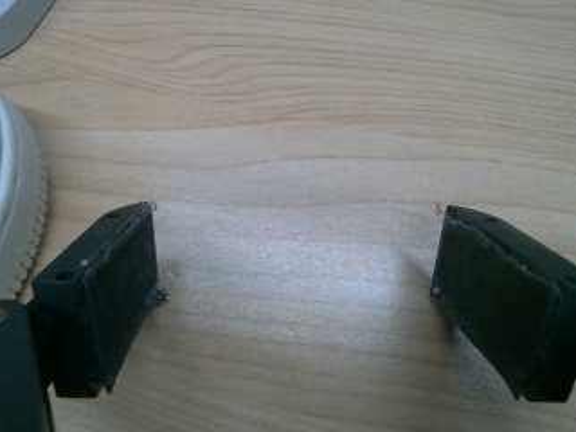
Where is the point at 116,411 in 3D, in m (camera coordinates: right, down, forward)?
(-0.039, 0.045, 0.087)

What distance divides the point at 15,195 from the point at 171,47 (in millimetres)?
82

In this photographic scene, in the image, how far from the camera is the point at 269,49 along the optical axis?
0.479 ft

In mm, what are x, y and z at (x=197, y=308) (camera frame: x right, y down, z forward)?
(-23, 24, 99)

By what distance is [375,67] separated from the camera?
145 millimetres

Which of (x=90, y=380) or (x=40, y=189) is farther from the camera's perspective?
(x=40, y=189)

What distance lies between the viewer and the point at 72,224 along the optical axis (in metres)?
0.108

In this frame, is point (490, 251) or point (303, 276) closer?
point (490, 251)

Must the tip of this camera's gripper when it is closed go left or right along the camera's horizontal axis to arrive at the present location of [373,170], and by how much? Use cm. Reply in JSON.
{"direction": "right", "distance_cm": 2.4}

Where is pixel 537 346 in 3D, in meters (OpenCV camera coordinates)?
(0.040, 0.021, 0.065)

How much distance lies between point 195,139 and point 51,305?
0.247 feet

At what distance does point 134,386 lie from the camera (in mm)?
90

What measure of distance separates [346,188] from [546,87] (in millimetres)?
88

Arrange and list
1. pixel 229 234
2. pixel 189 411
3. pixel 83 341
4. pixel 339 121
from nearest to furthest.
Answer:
pixel 83 341, pixel 189 411, pixel 229 234, pixel 339 121

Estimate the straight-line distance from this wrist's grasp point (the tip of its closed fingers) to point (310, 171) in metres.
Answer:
0.022

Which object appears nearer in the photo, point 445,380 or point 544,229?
point 445,380

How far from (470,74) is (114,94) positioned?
127 mm

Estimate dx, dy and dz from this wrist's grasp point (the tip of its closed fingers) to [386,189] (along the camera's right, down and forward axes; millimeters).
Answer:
(28, -14, 7)

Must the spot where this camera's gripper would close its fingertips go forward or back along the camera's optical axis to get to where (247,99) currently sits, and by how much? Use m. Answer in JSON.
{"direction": "forward", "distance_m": 0.021}

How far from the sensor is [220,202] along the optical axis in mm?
114

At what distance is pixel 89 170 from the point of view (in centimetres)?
11.6

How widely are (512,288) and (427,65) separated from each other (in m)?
0.104

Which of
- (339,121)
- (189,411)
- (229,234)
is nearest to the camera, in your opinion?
(189,411)

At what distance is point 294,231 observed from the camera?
111mm

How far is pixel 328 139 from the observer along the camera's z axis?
0.128 m

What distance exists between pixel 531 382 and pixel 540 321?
0.036ft

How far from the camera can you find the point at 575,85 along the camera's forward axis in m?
0.146
